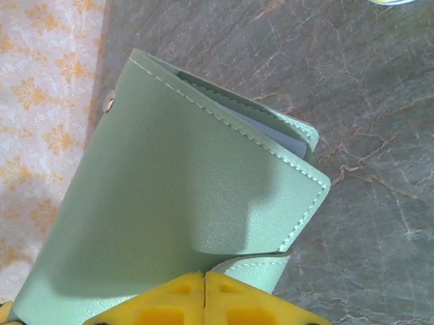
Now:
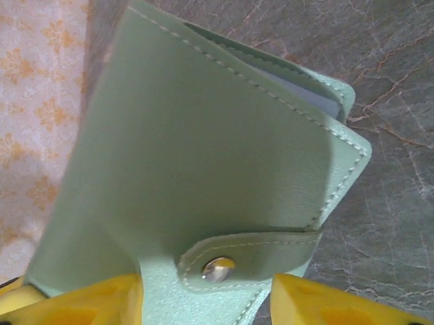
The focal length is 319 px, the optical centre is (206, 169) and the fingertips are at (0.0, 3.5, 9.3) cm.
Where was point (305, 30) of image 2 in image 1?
[309, 89]
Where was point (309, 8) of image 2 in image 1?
[312, 71]
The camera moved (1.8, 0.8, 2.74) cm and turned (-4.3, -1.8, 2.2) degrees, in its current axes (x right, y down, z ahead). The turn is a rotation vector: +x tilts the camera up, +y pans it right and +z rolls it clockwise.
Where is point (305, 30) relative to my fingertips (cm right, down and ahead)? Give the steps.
Same point in image 1: (309, 89)
Lens distortion: small
Without the rotation = (309, 89) rotated by (4.3, 1.8, -2.2) degrees = (319, 58)
Disparity in y = 58 - 30 = 28 px
Pixels from centre = 58 - 169 = -111 px
Depth = (focal length * move down - pixels from centre * move ahead) / disparity = (319 * 0.8 - (-111) * 2.74) / 28 = (255.2 - (-304.14)) / 28 = 559.34 / 28 = 20.0 cm
Right of the camera = (x - centre x) * depth / focal length = (305 - 206) * 20.0 / 319 = 6.2 cm
Down from the camera = (y - centre y) * depth / focal length = (30 - 169) * 20.0 / 319 = -8.7 cm
Offset = (right, down, depth) - fingertips = (6.2, -8.7, 20.0) - (0.0, 3.5, 9.3) = (6.2, -12.2, 10.7) cm
Would the fingertips close on that exact spot? no
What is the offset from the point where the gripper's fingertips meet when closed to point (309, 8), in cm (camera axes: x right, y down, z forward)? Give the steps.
Same point in image 1: (312, 71)
Lens distortion: small
Without the rotation = (312, 71) rotated by (4.3, 1.8, -2.2) degrees = (322, 38)
Disparity in y = 38 - 8 = 30 px
Pixels from centre = 38 - 169 = -131 px
Depth = (focal length * move down - pixels from centre * move ahead) / disparity = (319 * 0.8 - (-131) * 2.74) / 30 = (255.2 - (-358.94)) / 30 = 614.14 / 30 = 20.5 cm
Right of the camera = (x - centre x) * depth / focal length = (309 - 206) * 20.5 / 319 = 6.6 cm
Down from the camera = (y - centre y) * depth / focal length = (8 - 169) * 20.5 / 319 = -10.3 cm
Offset = (right, down, depth) - fingertips = (6.6, -10.3, 20.5) - (0.0, 3.5, 9.3) = (6.6, -13.8, 11.2) cm
Would the fingertips close on that exact spot? no
